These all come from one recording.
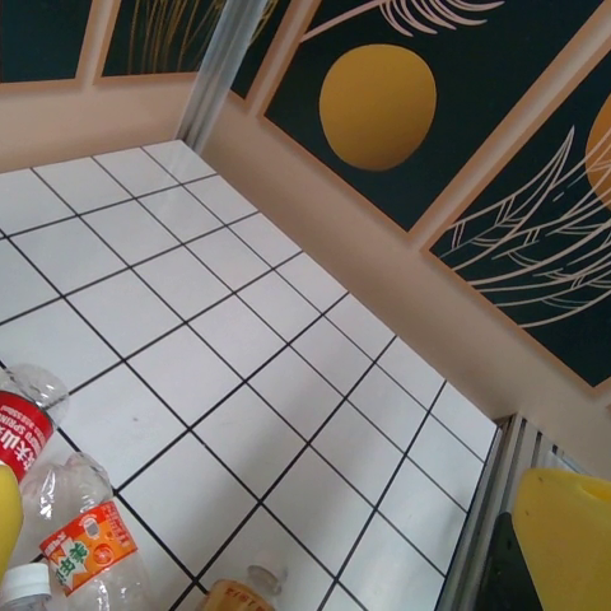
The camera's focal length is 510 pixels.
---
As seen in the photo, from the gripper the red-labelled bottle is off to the left.
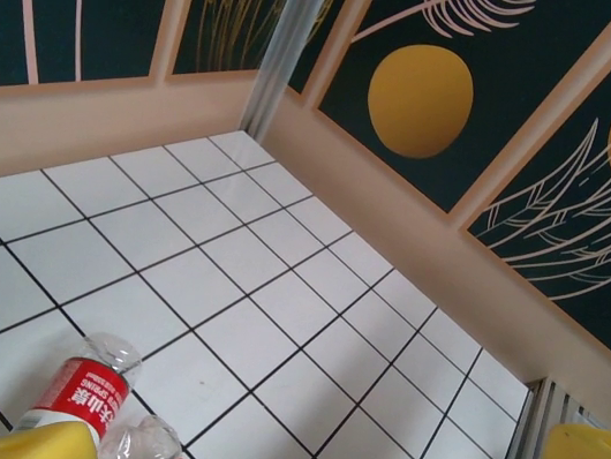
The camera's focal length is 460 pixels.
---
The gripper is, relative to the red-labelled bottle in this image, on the right.
